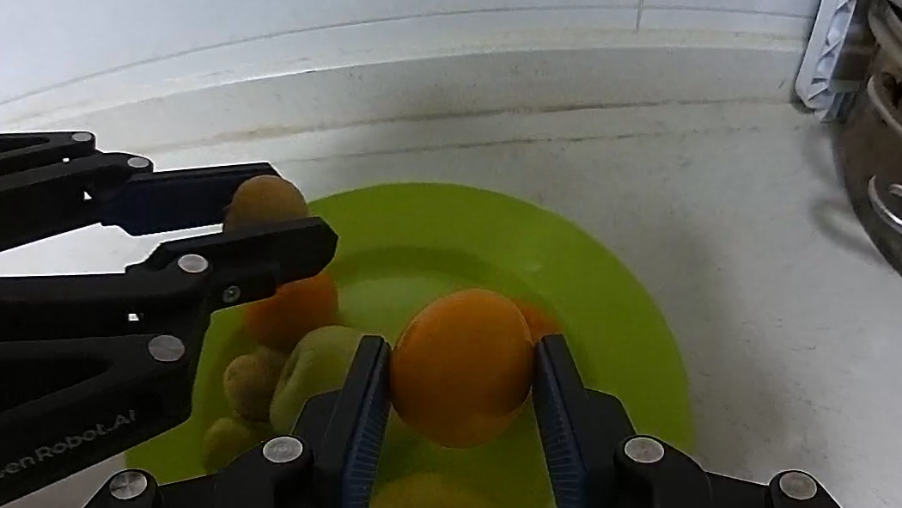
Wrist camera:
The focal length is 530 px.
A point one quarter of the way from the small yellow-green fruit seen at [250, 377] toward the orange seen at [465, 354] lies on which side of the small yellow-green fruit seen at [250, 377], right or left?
right

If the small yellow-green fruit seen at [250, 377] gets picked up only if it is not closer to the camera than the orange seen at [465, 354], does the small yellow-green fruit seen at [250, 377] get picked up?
yes

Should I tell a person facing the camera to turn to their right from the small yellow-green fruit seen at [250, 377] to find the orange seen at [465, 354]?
no

